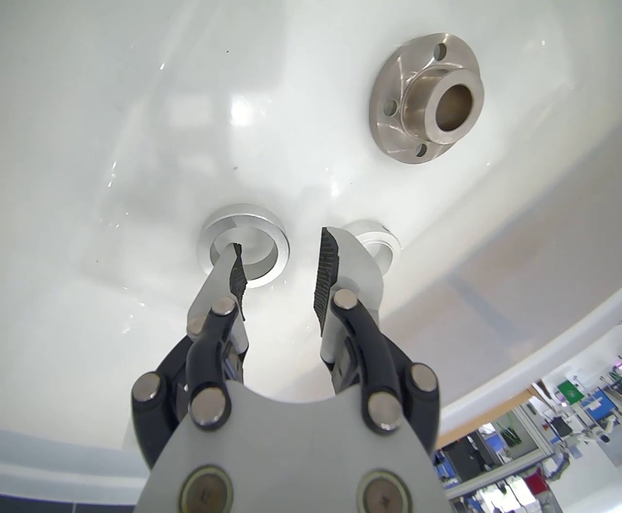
Question: Let me know the depth of the white table at [146, 121]. (in cm) Tell me briefly.
Answer: I'd say 9.2 cm.

Question: How far away from the viewer does the smaller collar at [384, 243] sit in cm? Tell me briefly.
Answer: It's 14.9 cm away.

Question: I wonder if the spot at pixel [485, 463] is further away from the camera than the flanged bushing at [393, 107]. (Y/N)
Answer: Y

